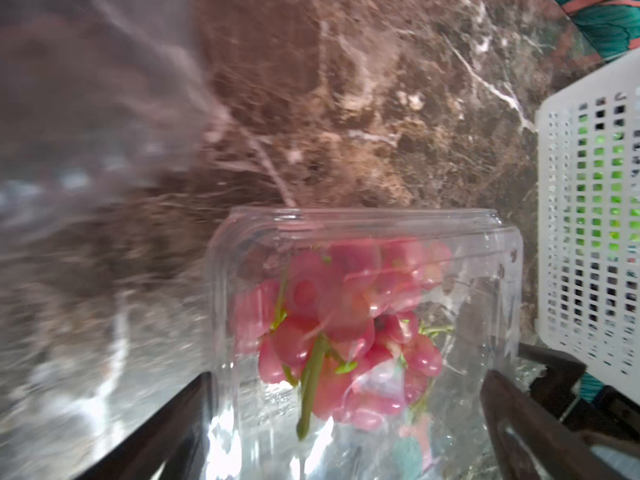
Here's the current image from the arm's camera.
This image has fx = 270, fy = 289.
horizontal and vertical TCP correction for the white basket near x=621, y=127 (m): 0.24 to the right and 0.06 up
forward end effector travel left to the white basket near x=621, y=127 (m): 0.19
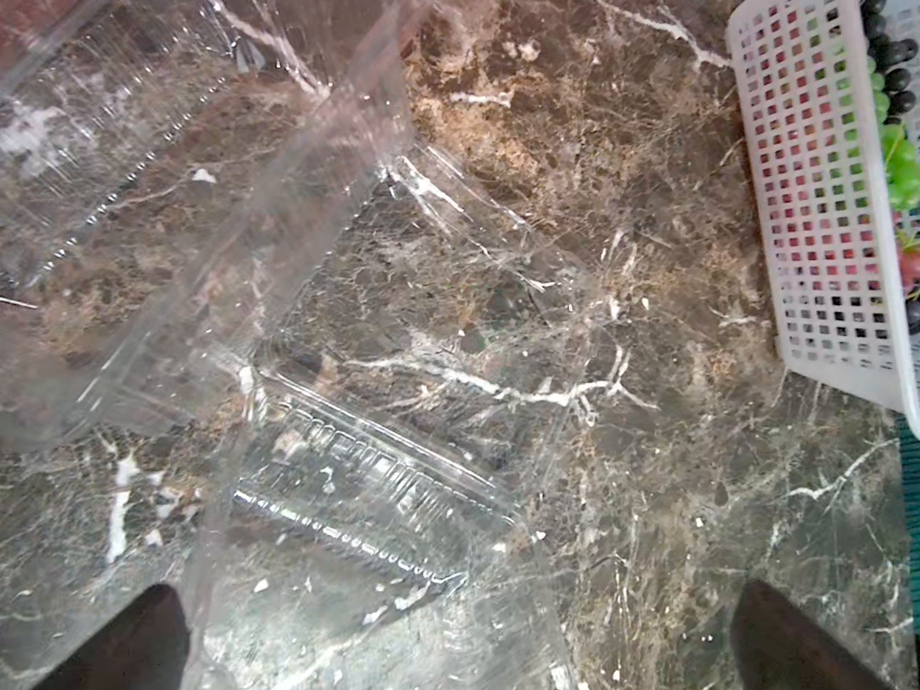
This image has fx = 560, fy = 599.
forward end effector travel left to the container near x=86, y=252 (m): 0.15
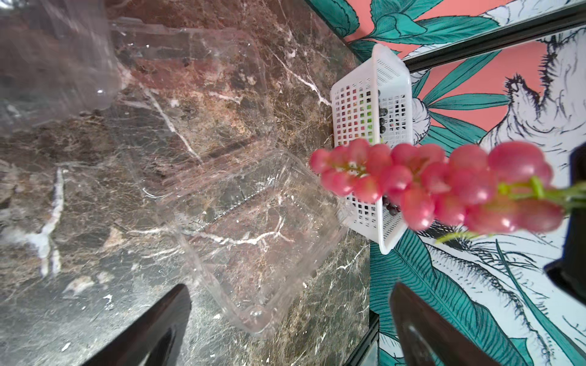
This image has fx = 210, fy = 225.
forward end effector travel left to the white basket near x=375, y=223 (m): 0.23
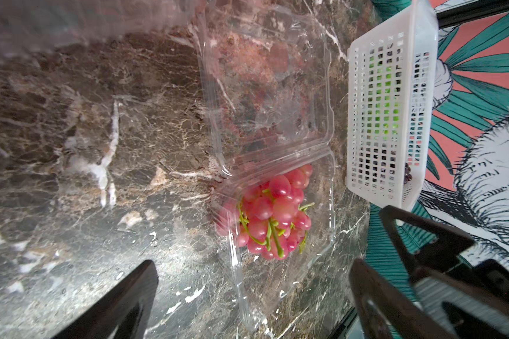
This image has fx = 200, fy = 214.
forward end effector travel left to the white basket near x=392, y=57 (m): 0.28
